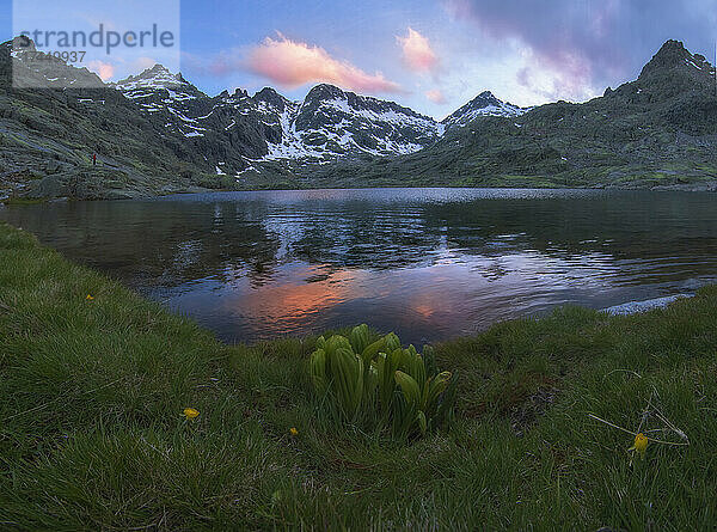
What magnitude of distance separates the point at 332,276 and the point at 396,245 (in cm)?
1043

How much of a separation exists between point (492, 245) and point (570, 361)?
20.6m

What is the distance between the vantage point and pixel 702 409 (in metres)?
2.76

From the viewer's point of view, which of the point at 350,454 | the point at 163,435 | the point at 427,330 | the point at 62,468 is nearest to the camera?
the point at 62,468

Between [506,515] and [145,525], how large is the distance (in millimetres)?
2096

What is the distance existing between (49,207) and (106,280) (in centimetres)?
7158

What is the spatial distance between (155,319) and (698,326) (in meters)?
8.76

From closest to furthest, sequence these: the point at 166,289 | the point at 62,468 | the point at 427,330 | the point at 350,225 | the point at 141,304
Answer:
the point at 62,468 → the point at 141,304 → the point at 427,330 → the point at 166,289 → the point at 350,225

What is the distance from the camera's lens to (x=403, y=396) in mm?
4730

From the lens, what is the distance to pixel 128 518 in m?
2.17

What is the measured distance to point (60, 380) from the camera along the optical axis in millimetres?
3803

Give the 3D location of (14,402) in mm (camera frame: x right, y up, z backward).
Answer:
(-3224, -1278, -3512)

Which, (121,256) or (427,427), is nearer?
(427,427)

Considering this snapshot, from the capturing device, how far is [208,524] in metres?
2.22

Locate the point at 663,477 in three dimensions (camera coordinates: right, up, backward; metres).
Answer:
(1.77, -1.22, -2.17)

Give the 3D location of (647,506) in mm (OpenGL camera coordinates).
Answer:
(1480, -1232, -1919)

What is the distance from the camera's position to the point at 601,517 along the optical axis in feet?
6.65

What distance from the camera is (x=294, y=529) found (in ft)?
6.77

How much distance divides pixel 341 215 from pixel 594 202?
5296cm

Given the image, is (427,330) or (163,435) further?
(427,330)

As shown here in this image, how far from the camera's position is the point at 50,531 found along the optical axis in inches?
80.1

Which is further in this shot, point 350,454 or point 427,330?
point 427,330

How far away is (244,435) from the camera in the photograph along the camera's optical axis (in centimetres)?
322
